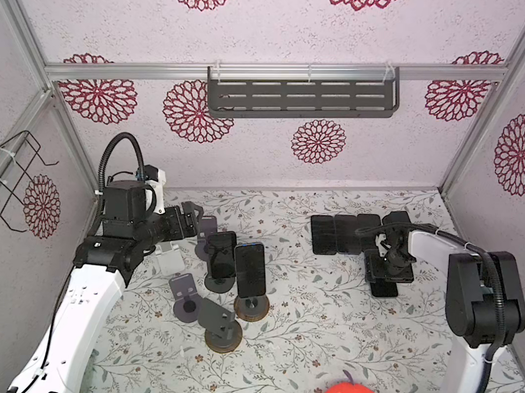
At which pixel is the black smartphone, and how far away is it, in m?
(324, 240), 1.102 m
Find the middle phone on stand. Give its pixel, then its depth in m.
(251, 257), 0.858 m
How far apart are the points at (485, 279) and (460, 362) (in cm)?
14.1
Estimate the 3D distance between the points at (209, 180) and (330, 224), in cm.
43.8
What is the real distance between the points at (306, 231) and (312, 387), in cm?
45.9
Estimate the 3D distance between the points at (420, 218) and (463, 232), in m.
0.159
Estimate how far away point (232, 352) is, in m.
0.890
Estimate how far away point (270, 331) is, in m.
0.928
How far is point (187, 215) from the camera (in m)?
0.695
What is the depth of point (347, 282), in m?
1.019
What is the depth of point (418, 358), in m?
0.884
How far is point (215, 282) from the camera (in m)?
1.010
